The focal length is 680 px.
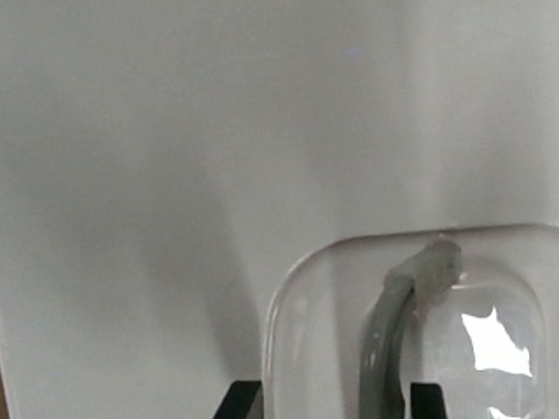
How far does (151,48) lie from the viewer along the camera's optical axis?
17.5 centimetres

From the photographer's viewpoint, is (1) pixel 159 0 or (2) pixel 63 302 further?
(2) pixel 63 302

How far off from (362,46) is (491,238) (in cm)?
6.0

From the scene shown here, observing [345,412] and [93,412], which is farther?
[93,412]

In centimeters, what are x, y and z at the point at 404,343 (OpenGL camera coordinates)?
(3.3, -3.5, -17.6)

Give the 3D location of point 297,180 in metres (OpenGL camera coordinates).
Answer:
(0.005, 0.008, -0.189)

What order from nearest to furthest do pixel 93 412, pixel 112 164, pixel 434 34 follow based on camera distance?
pixel 434 34 < pixel 112 164 < pixel 93 412

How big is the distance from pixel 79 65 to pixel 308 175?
65 millimetres

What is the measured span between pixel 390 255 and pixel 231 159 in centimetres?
5.0

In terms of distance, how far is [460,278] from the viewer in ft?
0.56

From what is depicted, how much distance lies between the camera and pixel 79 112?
0.606ft

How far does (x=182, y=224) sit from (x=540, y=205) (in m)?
0.10

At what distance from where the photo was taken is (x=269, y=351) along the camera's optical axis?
0.19m

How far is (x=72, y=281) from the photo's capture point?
8.13 inches

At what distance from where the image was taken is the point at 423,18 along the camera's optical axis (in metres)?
0.17

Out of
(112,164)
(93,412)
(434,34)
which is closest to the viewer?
(434,34)

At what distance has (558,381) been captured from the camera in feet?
0.58

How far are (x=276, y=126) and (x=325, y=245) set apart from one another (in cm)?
3.5

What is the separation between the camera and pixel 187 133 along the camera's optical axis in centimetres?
18.4

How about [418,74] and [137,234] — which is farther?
[137,234]

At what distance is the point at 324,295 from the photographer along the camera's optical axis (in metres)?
0.18

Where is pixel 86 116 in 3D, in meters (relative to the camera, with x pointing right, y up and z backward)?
(-0.050, 0.025, -0.185)

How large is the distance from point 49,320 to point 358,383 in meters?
0.10
